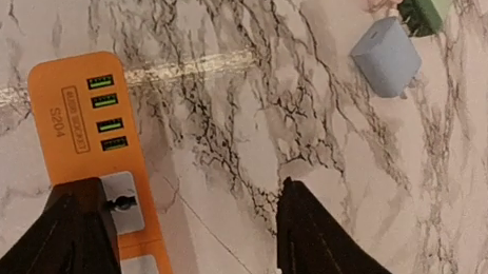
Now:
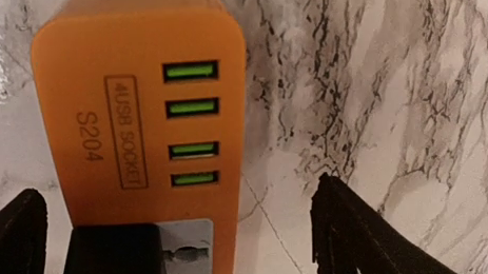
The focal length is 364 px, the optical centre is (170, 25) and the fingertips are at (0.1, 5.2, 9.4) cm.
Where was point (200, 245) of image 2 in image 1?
[129, 193]
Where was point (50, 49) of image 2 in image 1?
[36, 78]
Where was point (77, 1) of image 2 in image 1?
[46, 63]
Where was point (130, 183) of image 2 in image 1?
[80, 149]
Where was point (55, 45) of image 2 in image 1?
[38, 77]
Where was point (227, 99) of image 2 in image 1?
[120, 94]
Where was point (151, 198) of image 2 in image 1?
[93, 158]
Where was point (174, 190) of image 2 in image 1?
[104, 151]
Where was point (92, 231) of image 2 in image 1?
[65, 186]
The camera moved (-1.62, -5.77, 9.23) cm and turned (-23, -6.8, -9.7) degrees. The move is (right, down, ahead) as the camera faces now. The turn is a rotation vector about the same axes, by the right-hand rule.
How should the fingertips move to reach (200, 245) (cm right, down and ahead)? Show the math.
Match in image 1: (129, 193)
Lens distortion: significant, but it mostly cancels in the depth
With the camera's turn undone = (129, 193) rotated by (23, 6.8, 9.7) degrees = (161, 31)
Disparity in y = 31 - 245 = -214 px
Pixels from centre = 31 - 25 = 6 px
Depth = (focal length · move down - pixels from centre · move ahead) / disparity = (364 · (-5.77) - 6 · 9.23) / (-214) = (-2100.28 - 55.38) / (-214) = -2155.66 / (-214) = 10.1 cm
Right of the camera ≈ 1.0 cm
Down from the camera ≈ 7.0 cm
Offset = (right, down, depth) - fingertips = (1.0, 7.0, 10.1) - (0.1, 5.2, 9.4) = (0.9, 1.8, 0.7) cm
Would closing now pinch that exact spot? no
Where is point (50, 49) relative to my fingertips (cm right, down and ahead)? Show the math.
Match in image 1: (36, 78)
Lens distortion: small
With the camera's turn undone = (36, 78) rotated by (23, 6.8, 9.7) degrees = (85, -89)
Disparity in y = -89 - 49 = -138 px
Pixels from centre = -89 - 25 = -114 px
Depth = (focal length · move down - pixels from centre · move ahead) / disparity = (364 · (-5.77) - (-114) · 9.23) / (-138) = (-2100.28 - (-1052.22)) / (-138) = -1048.06 / (-138) = 7.6 cm
Right of the camera = (x - centre x) · depth / focal length = (50 - 170) · 7.6 / 364 = -2.5 cm
Down from the camera = (y - centre y) · depth / focal length = (49 - 25) · 7.6 / 364 = 0.5 cm
Offset = (right, down, depth) - fingertips = (-2.5, 0.5, 7.6) - (0.1, 5.2, 9.4) = (-2.6, -4.7, -1.8) cm
Would closing now pinch that exact spot? no
